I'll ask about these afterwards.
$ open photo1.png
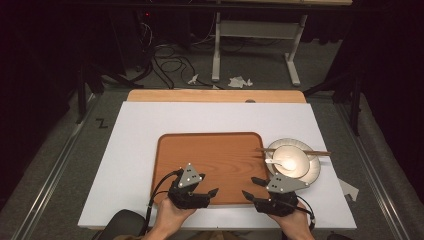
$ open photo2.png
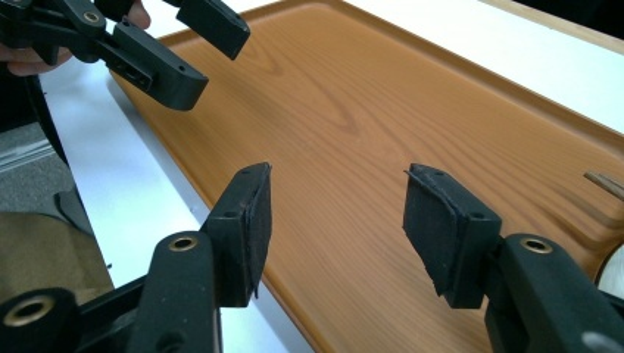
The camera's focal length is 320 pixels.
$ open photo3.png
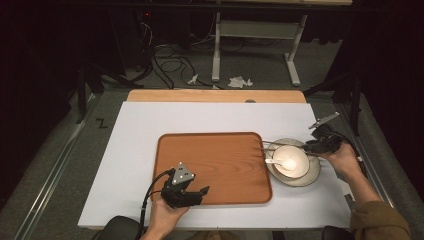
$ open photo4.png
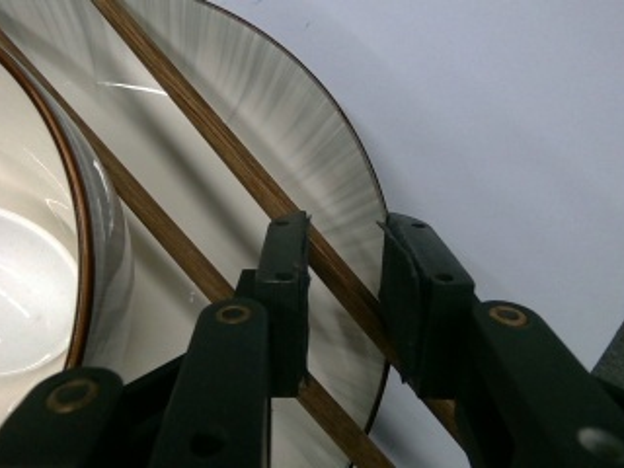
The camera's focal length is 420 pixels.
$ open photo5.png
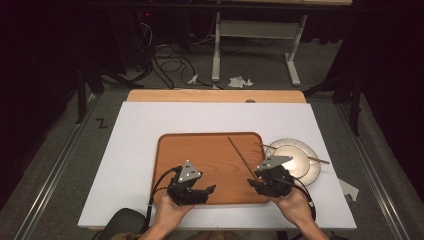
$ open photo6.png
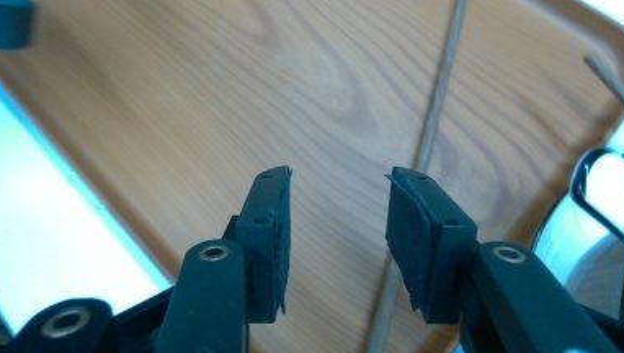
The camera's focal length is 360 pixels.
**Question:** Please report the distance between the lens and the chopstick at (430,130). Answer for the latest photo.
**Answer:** 186 mm

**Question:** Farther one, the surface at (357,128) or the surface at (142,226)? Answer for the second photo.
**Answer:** The surface at (357,128)

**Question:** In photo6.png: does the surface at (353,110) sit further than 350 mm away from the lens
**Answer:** No

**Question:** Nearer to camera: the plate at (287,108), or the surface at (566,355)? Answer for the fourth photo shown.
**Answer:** The surface at (566,355)

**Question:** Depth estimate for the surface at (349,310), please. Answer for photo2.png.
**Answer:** 161 mm

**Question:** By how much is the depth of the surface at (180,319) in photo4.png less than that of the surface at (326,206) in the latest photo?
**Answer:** 44 mm

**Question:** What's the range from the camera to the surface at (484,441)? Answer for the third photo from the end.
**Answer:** 69 mm

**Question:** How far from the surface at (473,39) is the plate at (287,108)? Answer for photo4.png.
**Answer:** 88 mm

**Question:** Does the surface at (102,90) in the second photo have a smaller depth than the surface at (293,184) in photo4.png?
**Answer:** No

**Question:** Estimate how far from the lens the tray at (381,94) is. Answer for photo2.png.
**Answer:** 276 mm

